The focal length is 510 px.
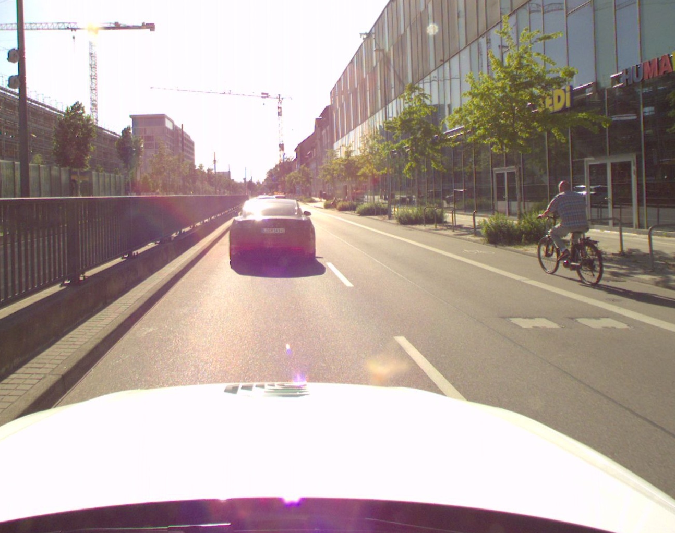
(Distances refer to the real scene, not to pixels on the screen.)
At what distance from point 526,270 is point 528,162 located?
44.9 ft

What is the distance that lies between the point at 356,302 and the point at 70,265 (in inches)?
151

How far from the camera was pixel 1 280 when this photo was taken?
3955mm

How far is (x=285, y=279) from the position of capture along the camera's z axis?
9.25 m

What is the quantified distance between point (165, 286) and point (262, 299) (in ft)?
5.29

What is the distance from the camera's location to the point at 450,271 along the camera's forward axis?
1050 cm

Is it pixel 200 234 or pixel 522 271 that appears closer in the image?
pixel 522 271

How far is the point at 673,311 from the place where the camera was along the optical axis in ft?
24.3

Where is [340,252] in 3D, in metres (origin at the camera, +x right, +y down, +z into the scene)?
(0.01, -0.40, 13.54)

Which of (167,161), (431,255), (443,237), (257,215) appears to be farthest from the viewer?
(167,161)

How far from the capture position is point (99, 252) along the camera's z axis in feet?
21.1

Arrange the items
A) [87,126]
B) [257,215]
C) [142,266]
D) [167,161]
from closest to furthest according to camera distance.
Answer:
[142,266] < [257,215] < [87,126] < [167,161]

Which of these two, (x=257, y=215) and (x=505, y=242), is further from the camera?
(x=505, y=242)

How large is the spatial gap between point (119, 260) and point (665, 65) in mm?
15045

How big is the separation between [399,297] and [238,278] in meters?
2.99

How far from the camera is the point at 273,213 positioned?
10.7 metres

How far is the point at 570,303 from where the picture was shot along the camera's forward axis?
7717mm

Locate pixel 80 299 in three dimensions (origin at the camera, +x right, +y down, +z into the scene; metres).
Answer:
(-2.85, 0.37, 5.32)

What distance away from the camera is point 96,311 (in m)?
5.75

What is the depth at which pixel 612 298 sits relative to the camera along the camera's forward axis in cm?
824

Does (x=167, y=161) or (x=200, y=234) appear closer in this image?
(x=200, y=234)

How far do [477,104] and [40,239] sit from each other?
13.9 metres

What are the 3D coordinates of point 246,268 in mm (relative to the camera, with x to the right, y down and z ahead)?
(-1919, 36, 10465)
